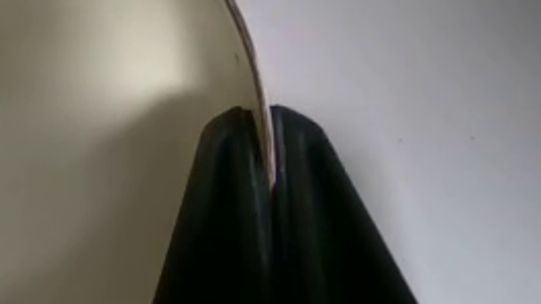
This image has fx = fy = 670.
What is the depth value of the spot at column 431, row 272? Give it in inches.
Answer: About 6.1 inches.
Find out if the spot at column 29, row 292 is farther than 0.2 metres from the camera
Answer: No.
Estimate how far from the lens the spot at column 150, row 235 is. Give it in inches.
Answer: About 6.4 inches.
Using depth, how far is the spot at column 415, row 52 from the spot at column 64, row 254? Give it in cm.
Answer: About 10.1 centimetres.
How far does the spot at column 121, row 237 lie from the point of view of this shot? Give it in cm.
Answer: About 16.4 centimetres.
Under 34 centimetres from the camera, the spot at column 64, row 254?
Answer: Yes.
